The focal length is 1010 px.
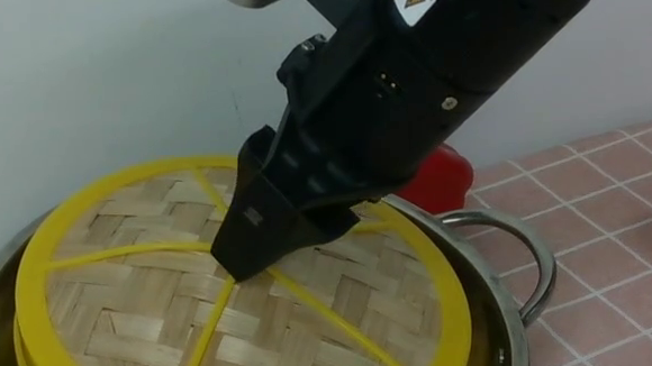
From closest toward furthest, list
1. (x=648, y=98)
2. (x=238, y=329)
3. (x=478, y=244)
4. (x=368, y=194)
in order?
1. (x=368, y=194)
2. (x=238, y=329)
3. (x=478, y=244)
4. (x=648, y=98)

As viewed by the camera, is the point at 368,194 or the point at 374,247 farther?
the point at 374,247

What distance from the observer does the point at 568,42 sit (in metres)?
0.743

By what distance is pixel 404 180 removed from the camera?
0.395 metres

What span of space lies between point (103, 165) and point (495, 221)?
0.220m

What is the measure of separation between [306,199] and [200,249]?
0.090 metres

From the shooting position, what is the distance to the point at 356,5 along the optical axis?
0.372 meters

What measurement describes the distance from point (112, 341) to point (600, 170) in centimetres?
45.7

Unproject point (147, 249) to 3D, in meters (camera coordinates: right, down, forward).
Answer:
(-0.083, 0.031, 0.467)

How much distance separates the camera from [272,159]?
1.320 ft

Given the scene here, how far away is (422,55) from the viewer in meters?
0.350

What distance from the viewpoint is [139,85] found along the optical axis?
56.1cm

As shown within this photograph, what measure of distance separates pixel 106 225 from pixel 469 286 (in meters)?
0.187

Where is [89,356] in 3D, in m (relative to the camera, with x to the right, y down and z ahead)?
(-0.101, 0.075, 0.426)

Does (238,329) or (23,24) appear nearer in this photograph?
(238,329)

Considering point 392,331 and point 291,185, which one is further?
point 392,331

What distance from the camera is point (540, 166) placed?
30.42 inches

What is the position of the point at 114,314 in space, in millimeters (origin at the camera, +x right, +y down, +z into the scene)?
(-93, 58, 441)

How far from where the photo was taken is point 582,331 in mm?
628

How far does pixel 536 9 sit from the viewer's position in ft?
1.084

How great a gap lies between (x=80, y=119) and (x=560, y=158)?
383 mm

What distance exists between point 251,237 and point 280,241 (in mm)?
14

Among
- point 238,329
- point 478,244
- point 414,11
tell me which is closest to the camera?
point 414,11
